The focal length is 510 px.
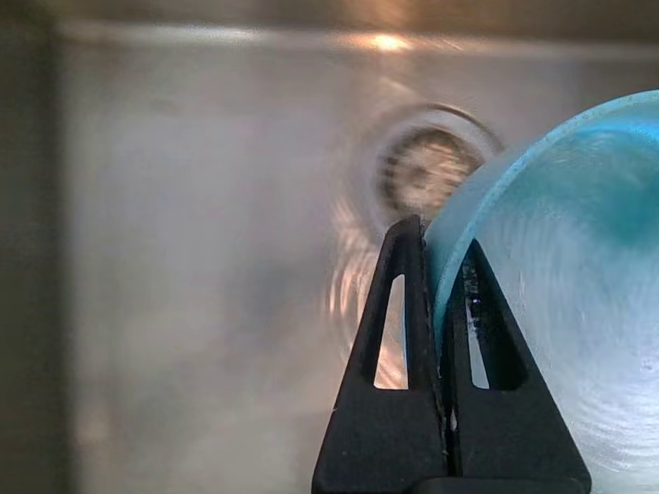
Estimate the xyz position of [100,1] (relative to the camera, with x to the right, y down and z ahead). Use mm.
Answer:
(-135, -146, 314)

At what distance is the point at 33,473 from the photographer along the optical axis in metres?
0.287

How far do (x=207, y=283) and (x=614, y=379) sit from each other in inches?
9.95

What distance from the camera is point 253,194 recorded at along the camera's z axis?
1.145ft

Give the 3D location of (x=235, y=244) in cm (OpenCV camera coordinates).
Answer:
(-6.2, -0.2, 34.7)

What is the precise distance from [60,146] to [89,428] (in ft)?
0.591

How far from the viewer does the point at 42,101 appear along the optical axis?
1.049ft

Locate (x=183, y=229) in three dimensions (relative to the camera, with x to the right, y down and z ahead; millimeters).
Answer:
(-95, -11, 343)

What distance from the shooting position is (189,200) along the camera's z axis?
34.4cm

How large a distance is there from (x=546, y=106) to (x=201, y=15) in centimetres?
25.2

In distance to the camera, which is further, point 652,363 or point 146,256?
point 146,256

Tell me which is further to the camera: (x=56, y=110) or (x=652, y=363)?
(x=56, y=110)

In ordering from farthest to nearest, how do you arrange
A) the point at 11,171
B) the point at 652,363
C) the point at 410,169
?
the point at 410,169, the point at 11,171, the point at 652,363

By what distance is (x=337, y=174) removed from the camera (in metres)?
0.357

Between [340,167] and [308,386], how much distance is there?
153 millimetres

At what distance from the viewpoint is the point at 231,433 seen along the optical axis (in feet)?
1.120

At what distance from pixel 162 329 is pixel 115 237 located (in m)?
0.067

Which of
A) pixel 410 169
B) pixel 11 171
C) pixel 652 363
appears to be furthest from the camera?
pixel 410 169

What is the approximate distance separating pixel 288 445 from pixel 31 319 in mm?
174

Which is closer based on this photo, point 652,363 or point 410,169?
point 652,363

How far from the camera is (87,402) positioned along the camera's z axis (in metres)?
0.336

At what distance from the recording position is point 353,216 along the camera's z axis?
359 mm

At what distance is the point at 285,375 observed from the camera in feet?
1.140
